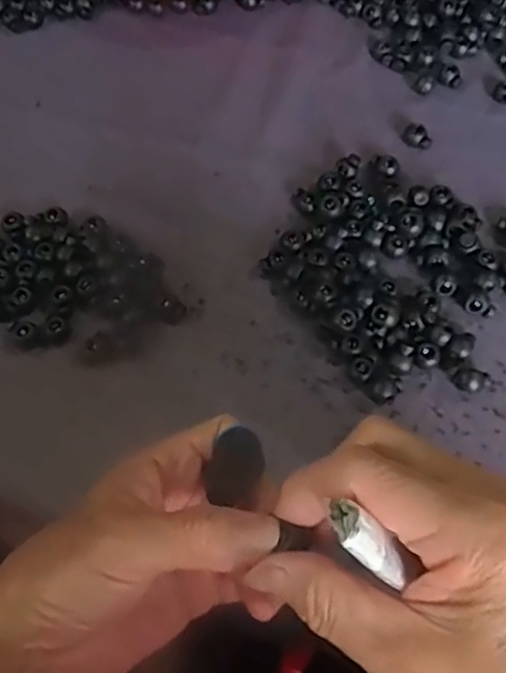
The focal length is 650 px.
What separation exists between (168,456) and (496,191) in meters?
0.297

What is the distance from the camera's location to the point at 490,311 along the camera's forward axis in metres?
0.395

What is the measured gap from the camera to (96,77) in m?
0.489

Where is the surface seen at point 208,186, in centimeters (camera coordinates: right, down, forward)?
(-3.0, -10.3, 43.9)

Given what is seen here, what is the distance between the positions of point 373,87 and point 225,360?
243mm

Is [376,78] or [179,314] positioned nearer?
[179,314]

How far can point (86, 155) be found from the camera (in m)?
0.453

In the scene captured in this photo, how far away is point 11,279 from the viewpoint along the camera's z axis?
1.299 ft

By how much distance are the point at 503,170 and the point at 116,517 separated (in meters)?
0.351

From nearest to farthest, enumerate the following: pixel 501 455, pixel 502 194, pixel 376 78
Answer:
1. pixel 501 455
2. pixel 502 194
3. pixel 376 78

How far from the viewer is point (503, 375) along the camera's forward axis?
382 millimetres

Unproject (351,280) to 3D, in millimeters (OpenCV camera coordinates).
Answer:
(59, -34, 395)

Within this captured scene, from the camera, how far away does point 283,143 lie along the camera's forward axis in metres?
0.453

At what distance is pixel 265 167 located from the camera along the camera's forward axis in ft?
1.458

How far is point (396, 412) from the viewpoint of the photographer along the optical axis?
1.220 ft

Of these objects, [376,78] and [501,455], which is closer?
[501,455]

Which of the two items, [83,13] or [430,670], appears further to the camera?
[83,13]

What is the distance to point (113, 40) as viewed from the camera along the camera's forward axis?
506mm

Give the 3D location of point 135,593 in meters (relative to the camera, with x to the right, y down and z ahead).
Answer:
(-0.043, 0.094, 0.243)

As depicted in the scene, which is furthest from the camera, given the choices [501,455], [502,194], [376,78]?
[376,78]

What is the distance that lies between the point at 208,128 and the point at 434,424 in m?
0.257

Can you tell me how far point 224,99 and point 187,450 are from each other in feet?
0.988

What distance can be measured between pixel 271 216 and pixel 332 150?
0.068m
